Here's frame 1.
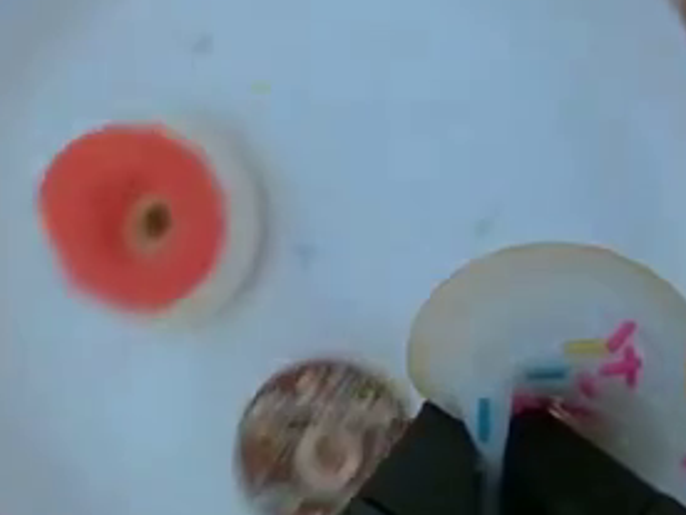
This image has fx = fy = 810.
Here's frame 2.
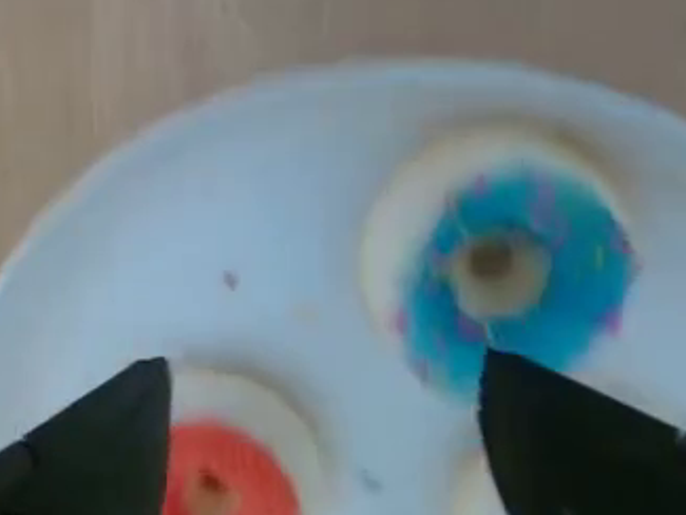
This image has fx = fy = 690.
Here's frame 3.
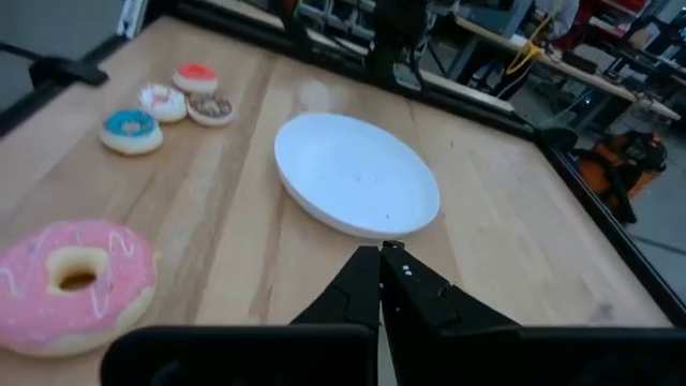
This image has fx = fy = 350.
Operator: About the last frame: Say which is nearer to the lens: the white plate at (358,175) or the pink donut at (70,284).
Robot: The pink donut.
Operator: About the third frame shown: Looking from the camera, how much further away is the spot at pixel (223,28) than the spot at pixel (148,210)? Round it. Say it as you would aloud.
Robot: Twenty-six centimetres.
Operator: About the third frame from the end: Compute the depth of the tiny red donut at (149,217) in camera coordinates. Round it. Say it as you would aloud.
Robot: Nineteen centimetres.
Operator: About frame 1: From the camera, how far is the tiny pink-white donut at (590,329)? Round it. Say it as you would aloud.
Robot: Ten centimetres.
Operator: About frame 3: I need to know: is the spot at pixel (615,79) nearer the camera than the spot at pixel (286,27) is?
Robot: No.
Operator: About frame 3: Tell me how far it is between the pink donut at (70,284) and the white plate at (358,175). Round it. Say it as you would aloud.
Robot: Twenty-seven centimetres.
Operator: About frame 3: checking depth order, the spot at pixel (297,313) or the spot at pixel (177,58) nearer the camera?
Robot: The spot at pixel (297,313).
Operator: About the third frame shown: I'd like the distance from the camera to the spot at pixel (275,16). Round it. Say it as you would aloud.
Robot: Sixty-one centimetres.
